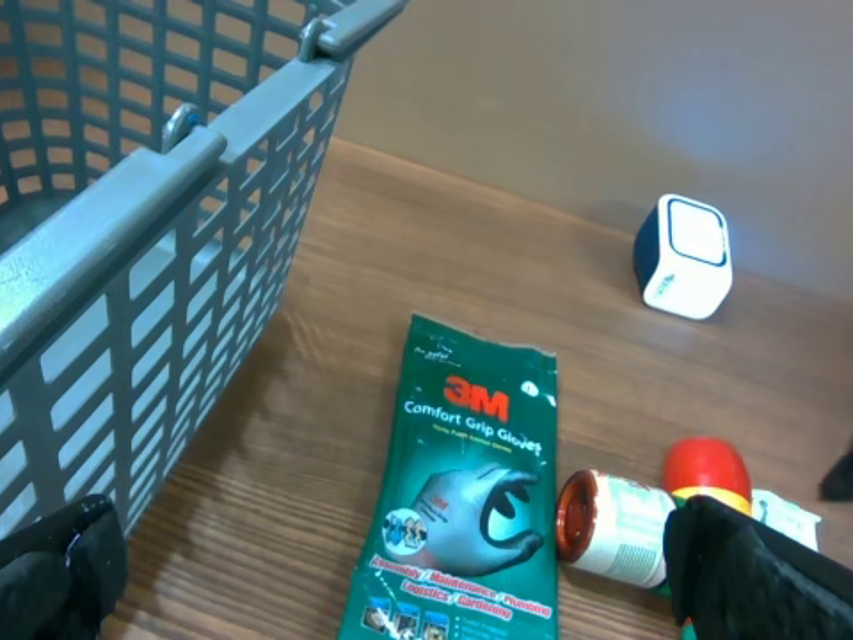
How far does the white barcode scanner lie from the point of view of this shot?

62 centimetres

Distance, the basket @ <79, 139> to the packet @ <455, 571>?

44 centimetres

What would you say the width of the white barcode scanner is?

11 centimetres

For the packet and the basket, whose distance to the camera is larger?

the basket

